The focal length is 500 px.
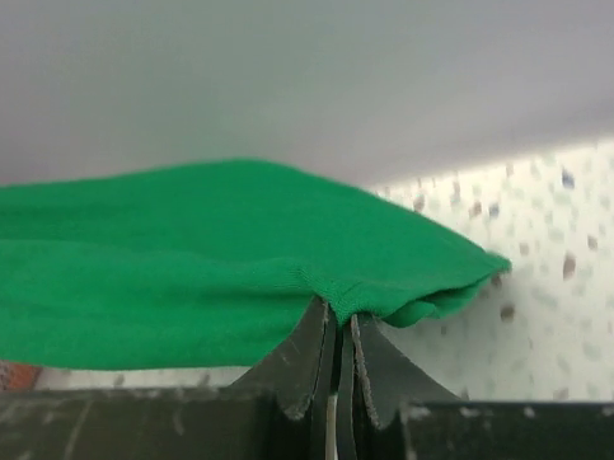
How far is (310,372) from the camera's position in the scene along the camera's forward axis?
8.7 centimetres

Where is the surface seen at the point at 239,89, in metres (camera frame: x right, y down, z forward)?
(-0.081, -0.170, 0.618)

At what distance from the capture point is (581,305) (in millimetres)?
464

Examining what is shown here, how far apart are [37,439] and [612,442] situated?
3.7cm

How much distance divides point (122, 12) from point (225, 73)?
0.122 meters

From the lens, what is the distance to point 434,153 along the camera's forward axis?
25.92 inches

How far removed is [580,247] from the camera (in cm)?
50.0

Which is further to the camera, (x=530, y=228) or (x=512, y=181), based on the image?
(x=512, y=181)

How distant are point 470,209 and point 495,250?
0.231 ft

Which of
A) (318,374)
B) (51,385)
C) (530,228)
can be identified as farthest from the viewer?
(51,385)

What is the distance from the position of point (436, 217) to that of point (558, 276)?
0.538 ft

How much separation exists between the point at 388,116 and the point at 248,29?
194mm

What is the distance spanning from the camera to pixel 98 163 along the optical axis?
755 mm

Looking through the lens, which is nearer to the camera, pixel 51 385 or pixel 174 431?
pixel 174 431

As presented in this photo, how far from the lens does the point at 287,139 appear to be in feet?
2.206

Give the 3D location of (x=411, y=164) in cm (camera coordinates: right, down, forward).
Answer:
(14.2, -8.9, 67.4)

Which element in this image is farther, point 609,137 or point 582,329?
point 609,137

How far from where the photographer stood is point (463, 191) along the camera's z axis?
612 mm

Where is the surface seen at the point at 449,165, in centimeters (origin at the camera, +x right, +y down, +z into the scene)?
(18.7, -8.4, 64.7)

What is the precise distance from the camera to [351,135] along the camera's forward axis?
65.5 centimetres

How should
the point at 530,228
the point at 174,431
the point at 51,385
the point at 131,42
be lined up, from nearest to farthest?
the point at 174,431 < the point at 530,228 < the point at 131,42 < the point at 51,385

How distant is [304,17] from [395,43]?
0.335 ft

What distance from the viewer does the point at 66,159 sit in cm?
75.6
